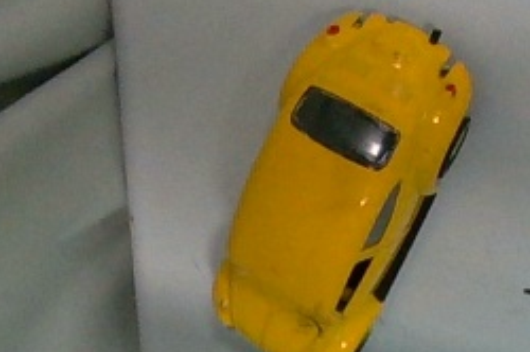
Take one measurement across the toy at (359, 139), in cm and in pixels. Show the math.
Actual size: about 10.0 cm
Edge pixels: (260, 348), (414, 27)
Size in the image = sqrt((414 - 260)^2 + (348 - 27)^2) = 356 px
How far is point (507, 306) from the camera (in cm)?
23.9
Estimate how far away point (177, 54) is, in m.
0.256
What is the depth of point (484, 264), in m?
0.237
